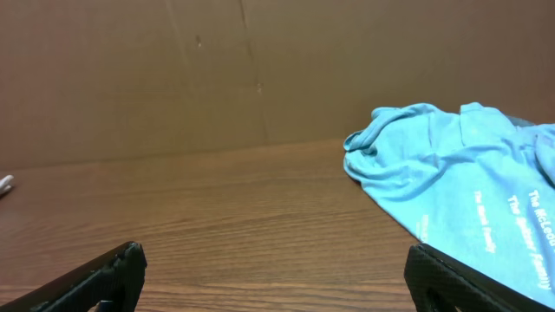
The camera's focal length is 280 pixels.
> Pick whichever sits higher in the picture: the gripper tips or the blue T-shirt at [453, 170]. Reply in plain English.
The blue T-shirt at [453, 170] is higher in the picture.
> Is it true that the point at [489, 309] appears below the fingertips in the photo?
Yes.
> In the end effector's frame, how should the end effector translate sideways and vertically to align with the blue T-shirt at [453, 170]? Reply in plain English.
The gripper should go 23.1 centimetres to the right and 9.8 centimetres down.
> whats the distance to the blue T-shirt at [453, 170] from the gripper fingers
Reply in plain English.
35.6 centimetres in a straight line.
